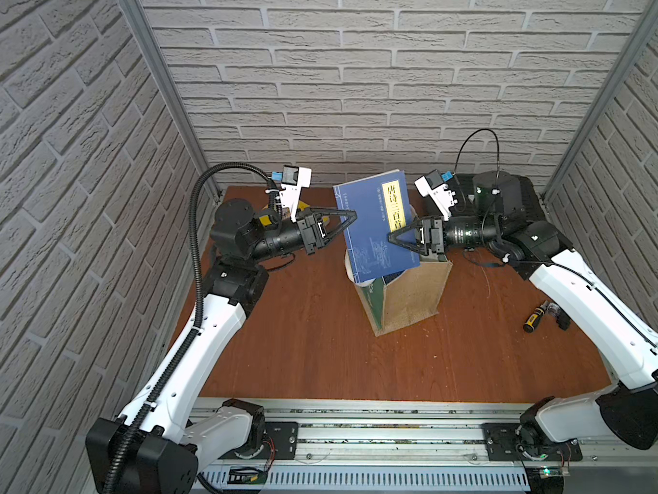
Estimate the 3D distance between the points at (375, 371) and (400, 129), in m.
0.70
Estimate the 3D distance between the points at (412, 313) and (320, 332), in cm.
24.7
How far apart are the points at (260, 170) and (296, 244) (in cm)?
13.4
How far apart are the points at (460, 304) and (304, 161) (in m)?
0.68
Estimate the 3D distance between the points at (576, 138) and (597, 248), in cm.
34.2
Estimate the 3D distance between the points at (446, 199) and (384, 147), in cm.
56.2
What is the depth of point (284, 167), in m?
0.56
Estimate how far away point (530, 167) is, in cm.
117.8
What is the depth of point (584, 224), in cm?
108.1
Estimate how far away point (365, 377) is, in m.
0.85
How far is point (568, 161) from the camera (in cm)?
112.0
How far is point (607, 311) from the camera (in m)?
0.45
